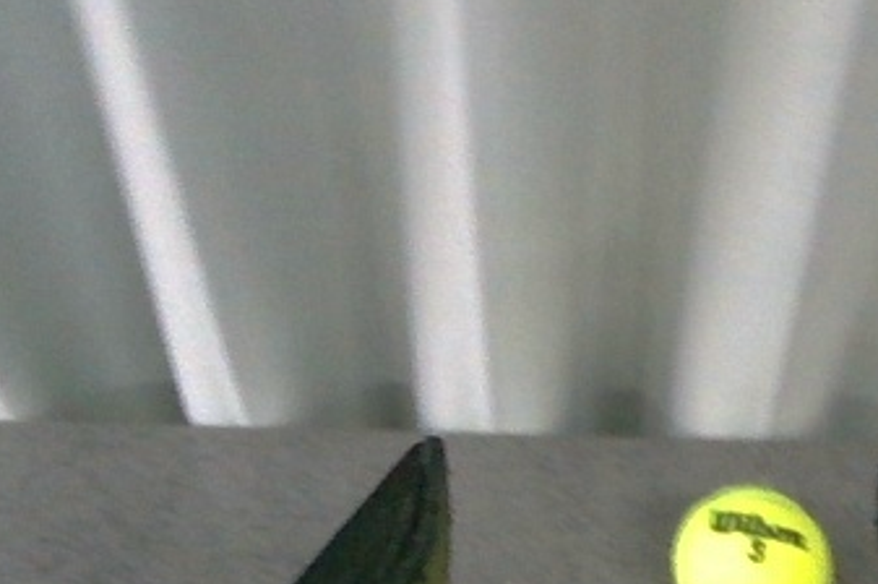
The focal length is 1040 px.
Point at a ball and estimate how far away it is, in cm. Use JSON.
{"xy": [751, 554], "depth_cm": 45.8}
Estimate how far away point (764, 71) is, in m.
0.457
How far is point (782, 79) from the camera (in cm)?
45.4
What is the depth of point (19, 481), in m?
0.550
